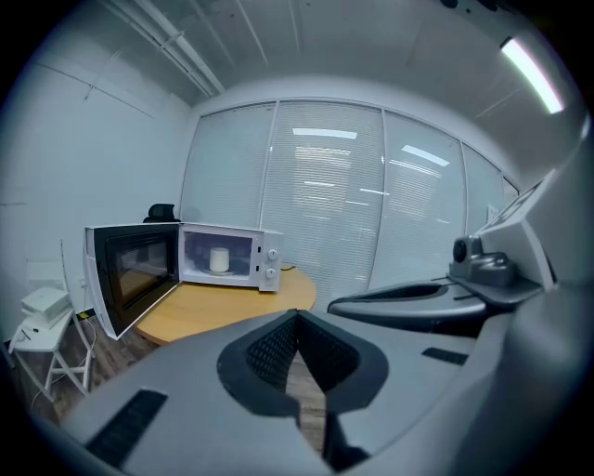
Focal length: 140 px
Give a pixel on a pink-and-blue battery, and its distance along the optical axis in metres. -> This photo doesn't show any pink-and-blue battery.
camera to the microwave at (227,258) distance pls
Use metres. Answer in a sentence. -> The camera is separated from the microwave at (227,258) by 0.59 m.
